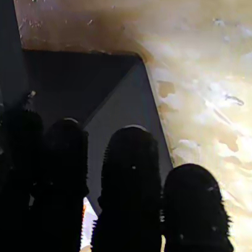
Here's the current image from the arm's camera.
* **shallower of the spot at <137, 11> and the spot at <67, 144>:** spot at <67, 144>
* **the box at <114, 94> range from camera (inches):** 7.4
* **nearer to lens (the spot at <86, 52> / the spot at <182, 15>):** spot at <182, 15>
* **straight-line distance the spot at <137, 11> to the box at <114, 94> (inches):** 1.7
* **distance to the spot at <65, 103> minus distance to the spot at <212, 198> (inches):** 2.7
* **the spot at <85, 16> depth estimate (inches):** 8.1
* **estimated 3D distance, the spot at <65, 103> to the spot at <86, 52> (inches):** 2.0
